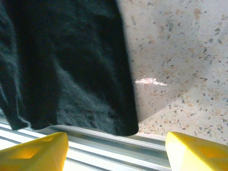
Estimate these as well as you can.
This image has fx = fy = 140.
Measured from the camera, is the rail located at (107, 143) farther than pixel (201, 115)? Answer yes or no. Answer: yes
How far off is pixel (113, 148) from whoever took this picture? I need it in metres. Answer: 0.181
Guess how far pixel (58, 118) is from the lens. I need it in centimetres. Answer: 16.5
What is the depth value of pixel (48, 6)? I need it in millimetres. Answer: 119
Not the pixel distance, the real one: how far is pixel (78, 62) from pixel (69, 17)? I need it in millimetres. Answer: 38
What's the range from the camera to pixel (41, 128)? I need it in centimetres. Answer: 17.0
